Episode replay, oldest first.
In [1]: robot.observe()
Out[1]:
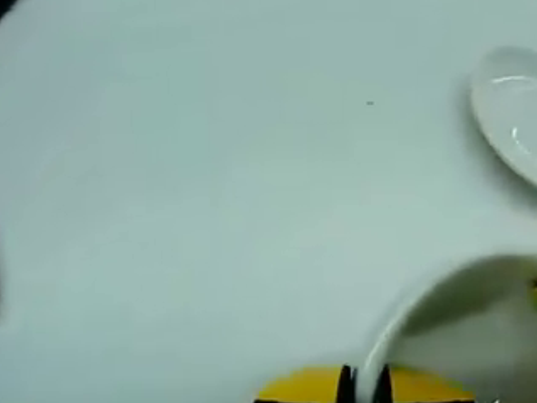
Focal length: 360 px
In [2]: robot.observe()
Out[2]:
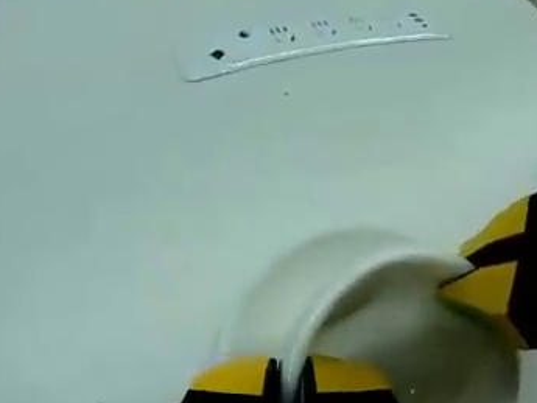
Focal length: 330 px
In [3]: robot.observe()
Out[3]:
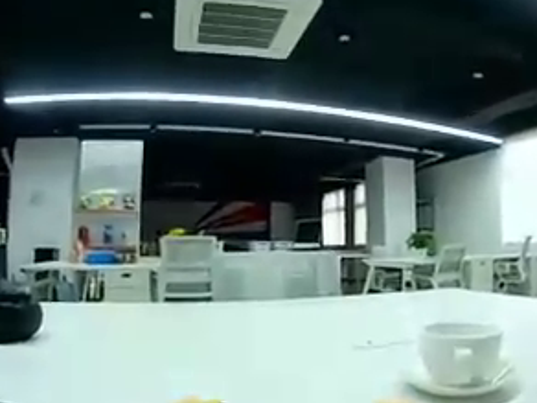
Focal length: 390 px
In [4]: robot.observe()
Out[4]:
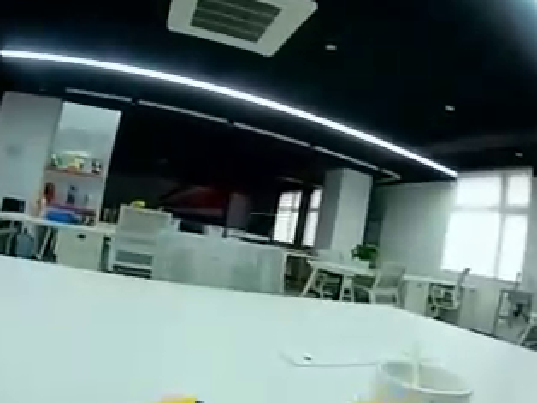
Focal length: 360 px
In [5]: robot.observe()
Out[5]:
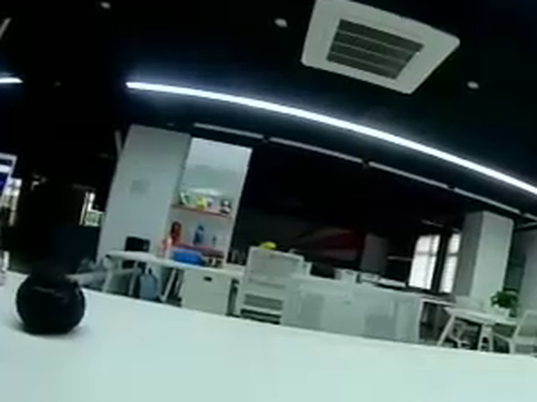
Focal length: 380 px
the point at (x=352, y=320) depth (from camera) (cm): 110.0
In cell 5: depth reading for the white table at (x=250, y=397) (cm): 44.3
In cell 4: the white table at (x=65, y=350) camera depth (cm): 36.4
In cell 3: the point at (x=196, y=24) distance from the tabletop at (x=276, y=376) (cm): 260.8
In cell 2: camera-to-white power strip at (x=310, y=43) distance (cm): 26.8
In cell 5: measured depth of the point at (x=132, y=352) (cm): 54.3
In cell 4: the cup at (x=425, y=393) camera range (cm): 24.9
